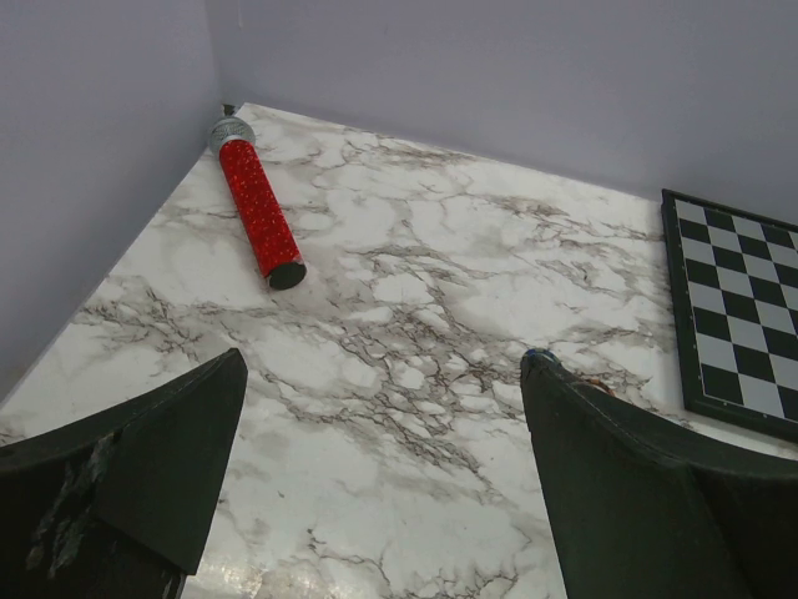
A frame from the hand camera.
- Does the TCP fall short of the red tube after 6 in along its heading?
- Yes.
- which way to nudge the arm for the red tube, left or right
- Left.
